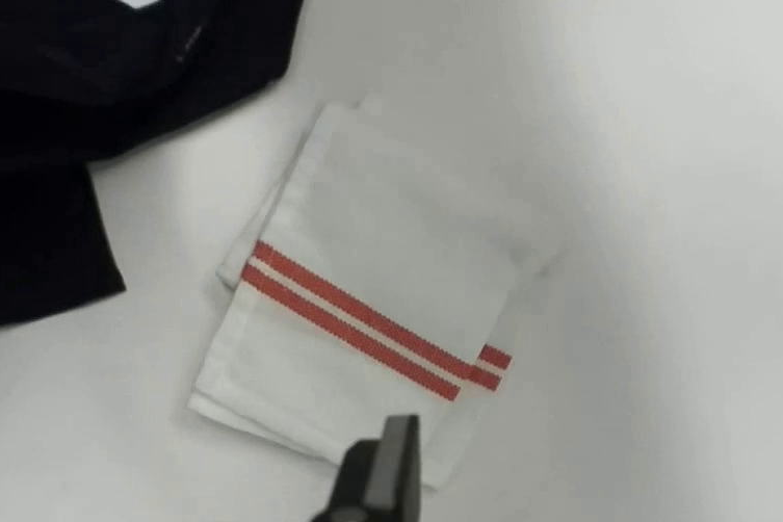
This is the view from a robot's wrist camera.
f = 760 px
the towel at pixel (377, 285) physical width: 0.170 metres
